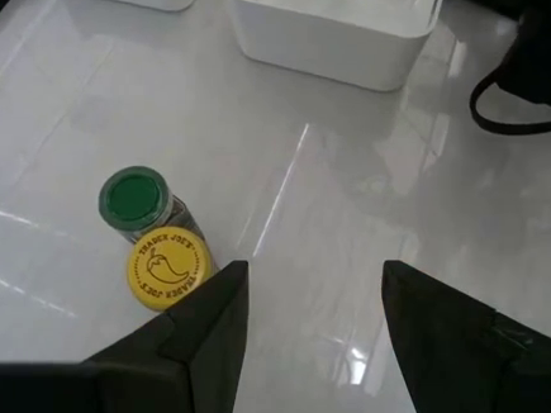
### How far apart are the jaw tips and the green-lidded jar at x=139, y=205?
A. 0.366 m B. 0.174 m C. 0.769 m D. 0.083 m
B

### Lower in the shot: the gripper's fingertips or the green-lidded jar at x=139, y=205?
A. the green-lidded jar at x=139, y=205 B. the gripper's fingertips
B

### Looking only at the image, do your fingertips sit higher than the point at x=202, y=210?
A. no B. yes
A

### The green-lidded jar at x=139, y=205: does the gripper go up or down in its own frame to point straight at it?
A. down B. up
A

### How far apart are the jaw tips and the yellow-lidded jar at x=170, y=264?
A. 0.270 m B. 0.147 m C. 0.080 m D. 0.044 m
B

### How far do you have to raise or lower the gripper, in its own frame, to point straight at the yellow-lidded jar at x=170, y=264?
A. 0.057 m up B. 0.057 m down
B

